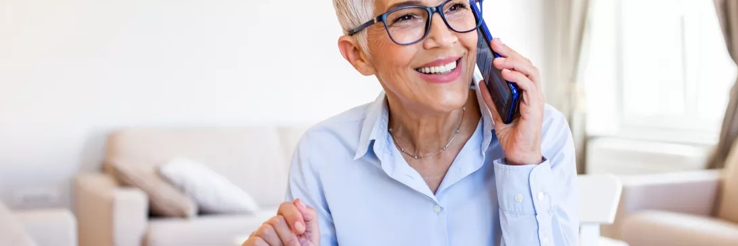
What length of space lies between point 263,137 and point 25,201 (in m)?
1.35

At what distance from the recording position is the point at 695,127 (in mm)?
4246

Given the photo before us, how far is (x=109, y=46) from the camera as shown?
4.23 meters

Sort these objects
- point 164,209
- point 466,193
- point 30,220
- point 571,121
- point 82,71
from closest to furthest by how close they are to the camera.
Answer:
1. point 466,193
2. point 30,220
3. point 164,209
4. point 82,71
5. point 571,121

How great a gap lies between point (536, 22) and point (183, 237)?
125 inches

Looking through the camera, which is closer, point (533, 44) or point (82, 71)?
point (82, 71)

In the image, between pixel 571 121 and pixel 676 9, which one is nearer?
pixel 676 9

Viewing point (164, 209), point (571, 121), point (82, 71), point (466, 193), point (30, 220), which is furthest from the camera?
point (571, 121)

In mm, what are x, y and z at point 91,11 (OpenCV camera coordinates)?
(-1560, -625, 4163)

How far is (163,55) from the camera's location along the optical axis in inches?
171

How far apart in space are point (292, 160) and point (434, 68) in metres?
0.35

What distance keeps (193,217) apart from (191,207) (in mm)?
55

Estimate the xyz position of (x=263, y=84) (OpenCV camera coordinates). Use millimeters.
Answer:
(-656, -238, 4593)

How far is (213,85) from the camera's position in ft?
14.7

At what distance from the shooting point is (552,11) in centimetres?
543

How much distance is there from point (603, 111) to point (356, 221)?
4.13 metres

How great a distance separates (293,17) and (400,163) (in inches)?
136

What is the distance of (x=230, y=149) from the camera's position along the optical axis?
4189 mm

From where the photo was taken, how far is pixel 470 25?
4.19 ft

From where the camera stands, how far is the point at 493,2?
530 cm

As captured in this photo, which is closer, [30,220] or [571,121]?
[30,220]

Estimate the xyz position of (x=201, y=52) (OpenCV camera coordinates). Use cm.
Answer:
(-100, -42, 445)

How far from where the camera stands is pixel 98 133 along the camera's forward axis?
13.9 feet
